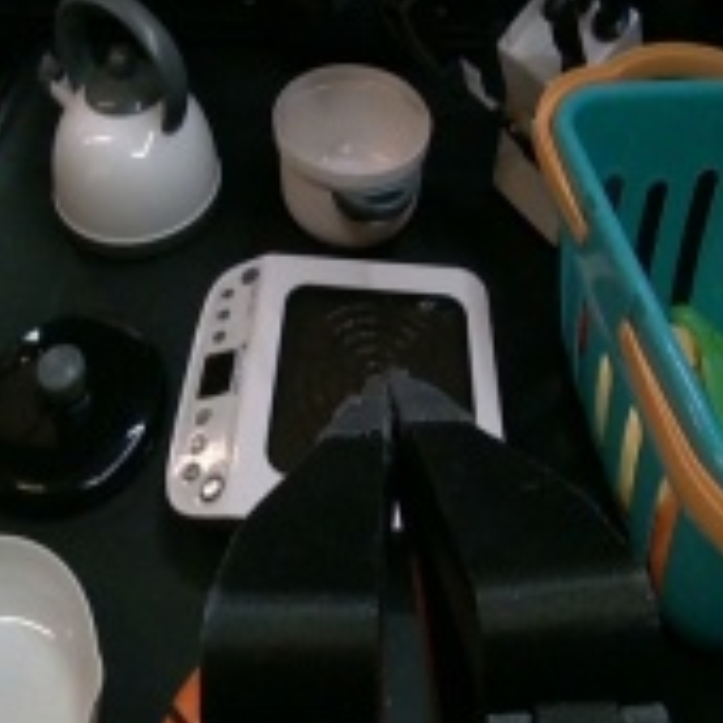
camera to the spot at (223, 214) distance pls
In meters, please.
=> 0.522m
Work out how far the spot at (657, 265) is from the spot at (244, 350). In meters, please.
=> 0.270m
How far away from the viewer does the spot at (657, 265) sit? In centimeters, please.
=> 43.8cm
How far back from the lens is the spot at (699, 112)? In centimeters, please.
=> 39.5cm
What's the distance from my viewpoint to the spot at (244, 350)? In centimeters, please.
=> 39.6cm
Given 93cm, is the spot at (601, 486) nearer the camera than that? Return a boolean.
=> True
